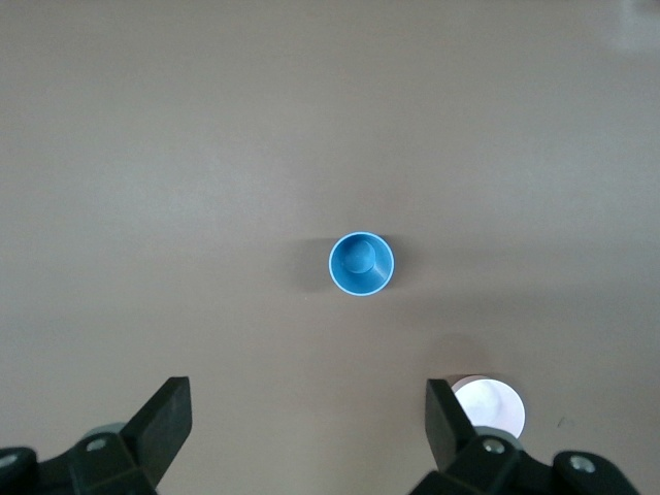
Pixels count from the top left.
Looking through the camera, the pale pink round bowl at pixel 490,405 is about 0.611 metres away.
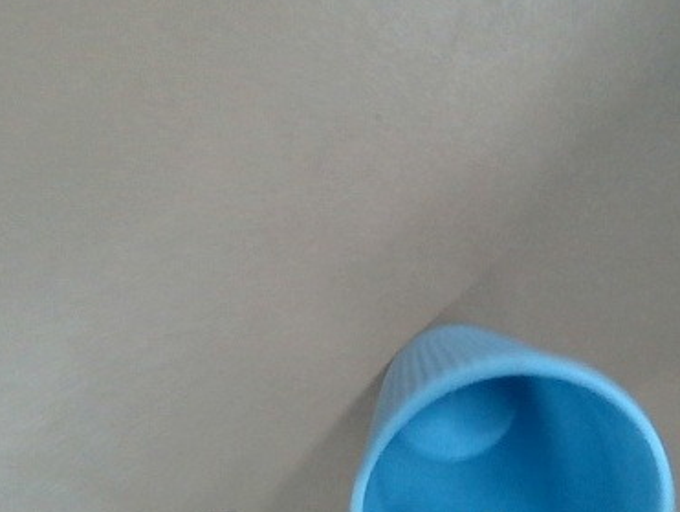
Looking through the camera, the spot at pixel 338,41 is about 0.263 metres away.
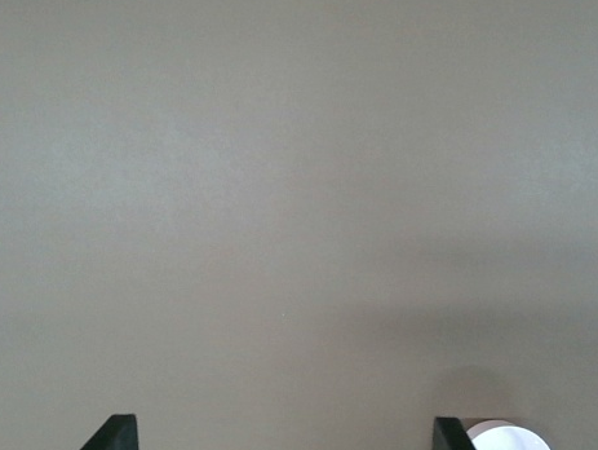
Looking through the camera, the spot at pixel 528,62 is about 0.587 metres away.
